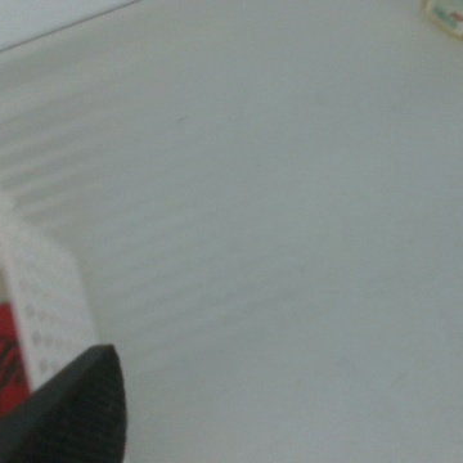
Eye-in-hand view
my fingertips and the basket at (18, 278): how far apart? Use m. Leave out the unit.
0.246
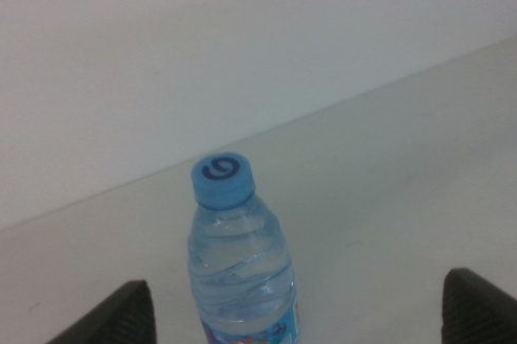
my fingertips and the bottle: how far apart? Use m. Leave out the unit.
0.145
